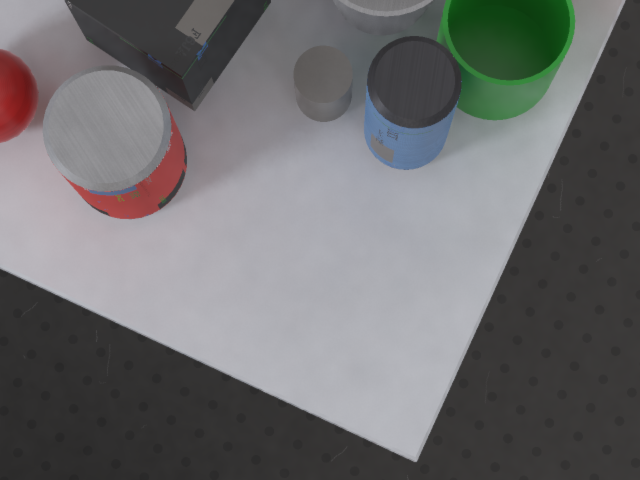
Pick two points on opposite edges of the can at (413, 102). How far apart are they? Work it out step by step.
Real span ≈ 5.0 cm
Edges: (366, 91), (453, 113)
Span in the image = √((453 − 366)² + (113 − 91)²) = 90 px
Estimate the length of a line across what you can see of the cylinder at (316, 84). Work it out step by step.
Real span ≈ 3.5 cm
Edges: (294, 84), (351, 84)
Span in the image = 351 − 294 = 57 px
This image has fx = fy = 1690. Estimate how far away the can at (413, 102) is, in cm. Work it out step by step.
Distance = focal length × real span ÷ span in the image = 1690 × 5.0 ÷ 90 = 93.9 cm
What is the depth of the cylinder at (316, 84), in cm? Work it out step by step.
Distance = focal length × real span ÷ span in the image = 1690 × 3.5 ÷ 57 = 103.8 cm
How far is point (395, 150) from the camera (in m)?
1.01
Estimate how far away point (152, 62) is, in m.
1.00
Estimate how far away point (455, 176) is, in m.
1.07
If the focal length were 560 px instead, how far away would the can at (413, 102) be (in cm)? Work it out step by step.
Distance = focal length × real span ÷ span in the image = 560 × 5.0 ÷ 90 = 31.1 cm
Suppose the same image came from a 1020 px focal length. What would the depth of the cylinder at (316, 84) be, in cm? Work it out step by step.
Distance = focal length × real span ÷ span in the image = 1020 × 3.5 ÷ 57 = 62.6 cm
